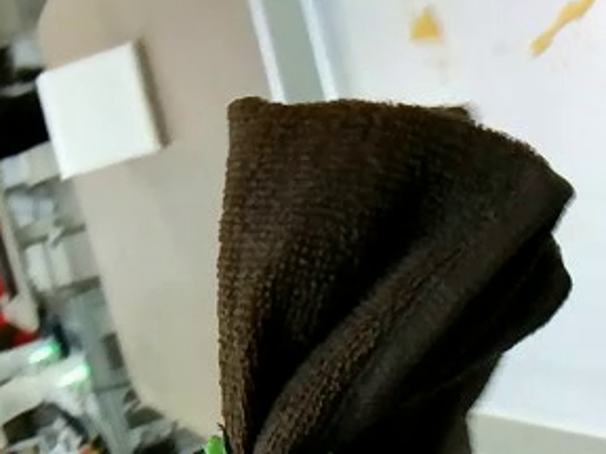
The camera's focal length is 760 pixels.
The point at (413, 280) is how far from the camera (mm)?
Answer:
121
Which of the point at (537, 5) and the point at (198, 118) is the camera farther from?
Answer:
point at (198, 118)
What's farther from the viewpoint: the point at (78, 362) or the point at (209, 213)?
Answer:
point at (78, 362)
In three-dimensional space, how far apart are the point at (198, 74) and the point at (209, 213) (mm)?
Answer:
127
